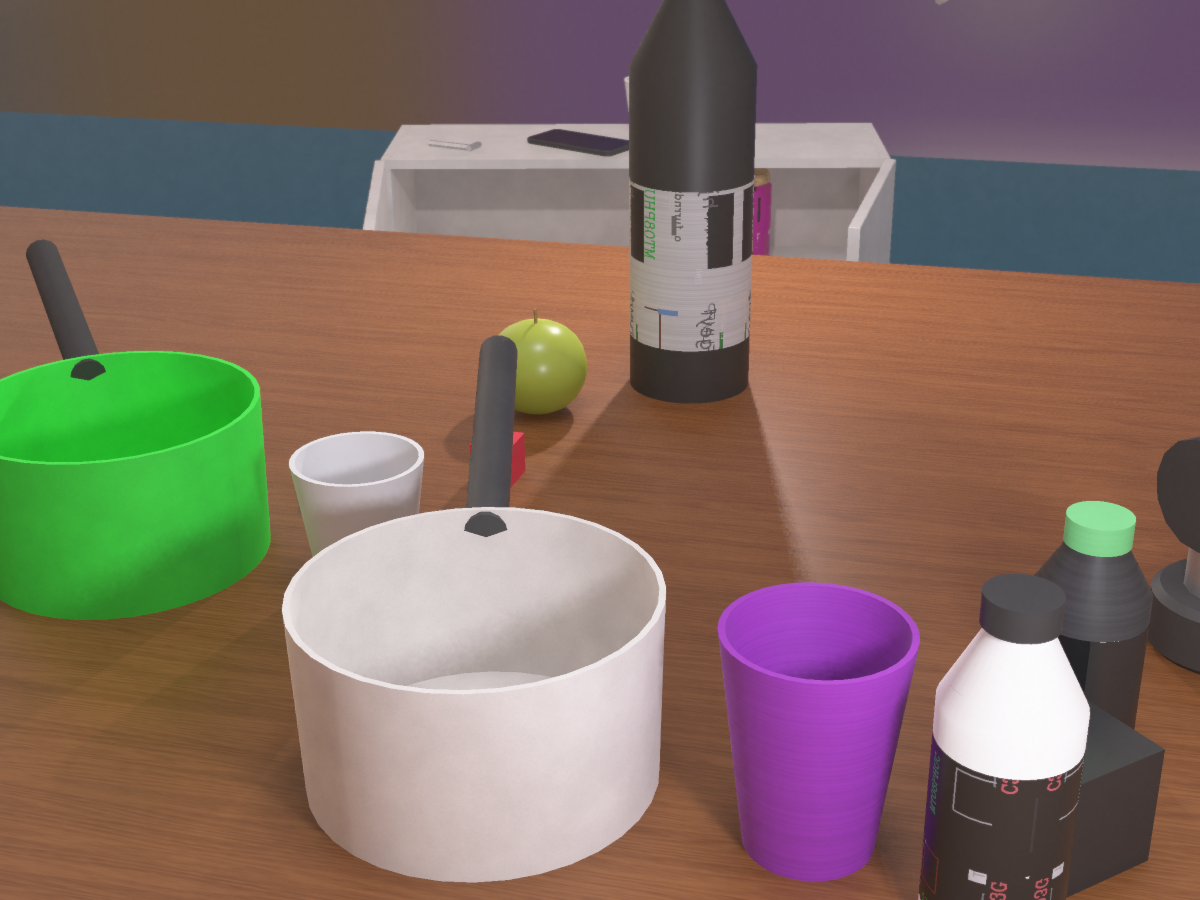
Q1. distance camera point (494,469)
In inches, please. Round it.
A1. 33 inches

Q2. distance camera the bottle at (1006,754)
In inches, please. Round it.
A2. 23 inches

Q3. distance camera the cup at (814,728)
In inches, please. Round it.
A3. 26 inches

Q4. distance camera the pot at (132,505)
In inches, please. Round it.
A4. 34 inches

